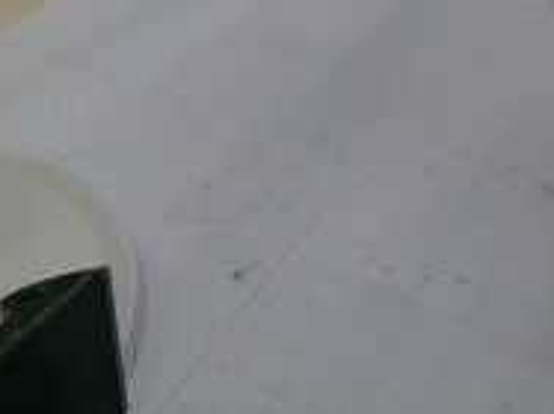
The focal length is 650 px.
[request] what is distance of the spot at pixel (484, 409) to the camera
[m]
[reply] 0.205 m
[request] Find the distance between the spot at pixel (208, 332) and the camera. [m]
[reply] 0.239 m
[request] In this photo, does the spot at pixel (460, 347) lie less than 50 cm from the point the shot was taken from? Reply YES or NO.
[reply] YES
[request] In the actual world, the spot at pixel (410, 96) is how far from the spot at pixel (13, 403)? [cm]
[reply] 31.4 cm
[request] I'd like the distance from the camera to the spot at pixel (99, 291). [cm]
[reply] 9.2 cm
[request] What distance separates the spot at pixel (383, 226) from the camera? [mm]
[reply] 278 mm
